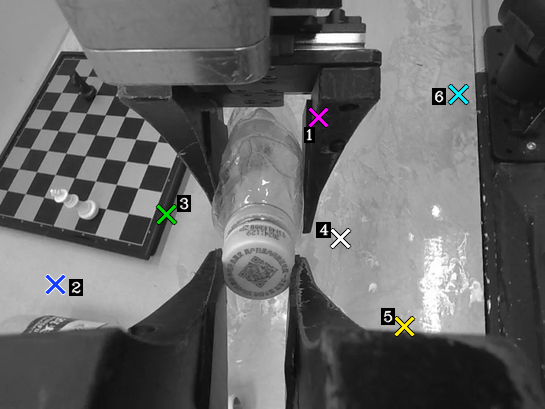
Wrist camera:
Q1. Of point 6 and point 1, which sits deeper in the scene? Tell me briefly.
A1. That would be point 6.

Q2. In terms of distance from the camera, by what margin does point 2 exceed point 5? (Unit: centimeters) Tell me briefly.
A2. Looks like 9.6 cm.

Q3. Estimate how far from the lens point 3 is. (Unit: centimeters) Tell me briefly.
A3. Looks like 41.9 cm.

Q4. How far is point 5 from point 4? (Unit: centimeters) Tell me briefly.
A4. I'd say 11.2 cm.

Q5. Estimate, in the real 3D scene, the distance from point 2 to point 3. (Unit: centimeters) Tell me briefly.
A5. 17.6 cm or so.

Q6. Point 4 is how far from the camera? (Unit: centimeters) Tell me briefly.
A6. Looks like 37.8 cm.

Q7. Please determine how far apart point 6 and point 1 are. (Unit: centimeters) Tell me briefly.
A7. I get 37.5 cm.

